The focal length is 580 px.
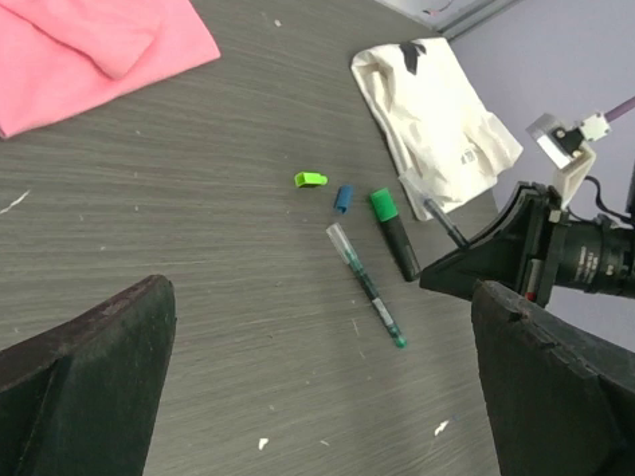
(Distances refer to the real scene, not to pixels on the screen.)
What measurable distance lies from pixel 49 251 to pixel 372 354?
0.308 meters

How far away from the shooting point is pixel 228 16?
0.561 m

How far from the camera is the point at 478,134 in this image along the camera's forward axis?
2.642 ft

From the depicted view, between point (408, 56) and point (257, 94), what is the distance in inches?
10.33

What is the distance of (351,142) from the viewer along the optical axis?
64.0 cm

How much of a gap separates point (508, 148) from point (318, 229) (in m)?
0.378

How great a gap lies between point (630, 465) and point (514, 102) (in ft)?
2.898

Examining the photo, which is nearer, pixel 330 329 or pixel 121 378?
pixel 121 378

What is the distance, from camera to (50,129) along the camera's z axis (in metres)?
0.393

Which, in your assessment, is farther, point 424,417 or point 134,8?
point 424,417

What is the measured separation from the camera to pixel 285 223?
52.6 cm

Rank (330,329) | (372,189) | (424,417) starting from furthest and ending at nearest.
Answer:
1. (372,189)
2. (424,417)
3. (330,329)

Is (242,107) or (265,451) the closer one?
(265,451)

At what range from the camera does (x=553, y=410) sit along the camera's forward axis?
9.3cm

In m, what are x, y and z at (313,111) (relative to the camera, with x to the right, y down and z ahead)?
(-0.004, -0.134, 0.610)

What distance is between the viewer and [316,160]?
586mm

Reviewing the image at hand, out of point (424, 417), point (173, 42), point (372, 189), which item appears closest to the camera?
point (173, 42)

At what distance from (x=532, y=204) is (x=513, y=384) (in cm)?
35.0

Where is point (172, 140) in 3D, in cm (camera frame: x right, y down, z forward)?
(-11.6, -7.9, 46.5)

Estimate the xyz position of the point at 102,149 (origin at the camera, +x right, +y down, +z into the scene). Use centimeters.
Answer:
(-15.4, -6.4, 41.7)

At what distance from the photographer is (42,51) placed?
0.395m

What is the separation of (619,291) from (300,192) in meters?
0.286

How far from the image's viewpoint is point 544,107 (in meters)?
0.846
